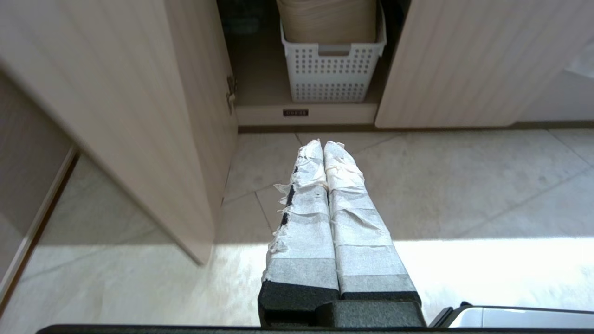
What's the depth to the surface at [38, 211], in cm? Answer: 75.7 centimeters
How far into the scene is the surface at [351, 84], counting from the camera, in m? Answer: 0.839 meters
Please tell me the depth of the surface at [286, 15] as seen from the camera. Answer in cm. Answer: 70.8 centimeters
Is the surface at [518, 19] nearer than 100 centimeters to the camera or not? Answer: Yes
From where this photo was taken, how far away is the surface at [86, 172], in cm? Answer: 87.0 centimeters
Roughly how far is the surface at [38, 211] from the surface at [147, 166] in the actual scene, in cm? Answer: 60.1 centimeters
